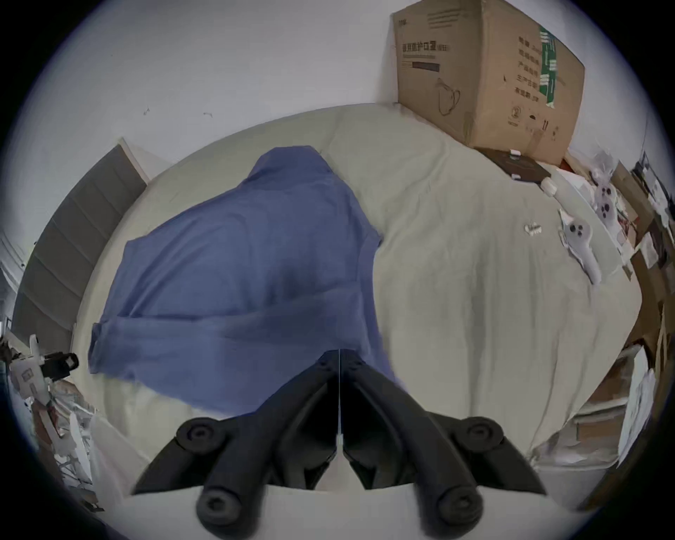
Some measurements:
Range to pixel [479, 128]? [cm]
34.5 cm
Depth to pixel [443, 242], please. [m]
0.230 m
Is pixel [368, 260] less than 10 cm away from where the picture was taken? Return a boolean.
false
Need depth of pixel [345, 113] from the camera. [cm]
61.7 cm
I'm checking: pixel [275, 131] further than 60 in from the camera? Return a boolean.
false
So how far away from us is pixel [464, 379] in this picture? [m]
0.143 m
